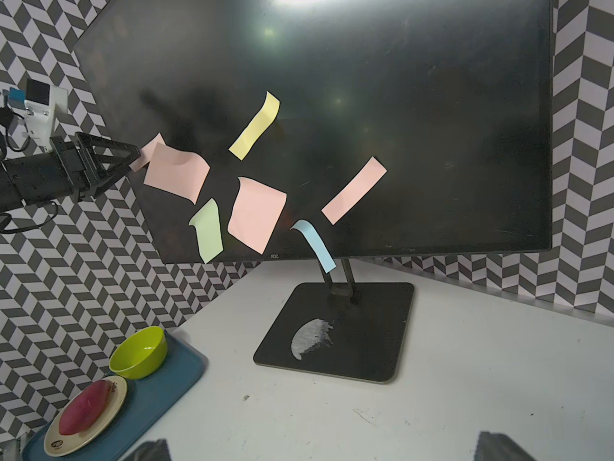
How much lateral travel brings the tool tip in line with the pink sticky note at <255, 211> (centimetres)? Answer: 5.6 cm left
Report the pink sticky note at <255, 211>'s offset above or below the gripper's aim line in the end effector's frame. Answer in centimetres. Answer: 3.5 cm down
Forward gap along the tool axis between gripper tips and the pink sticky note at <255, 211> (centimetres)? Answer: about 32.8 cm
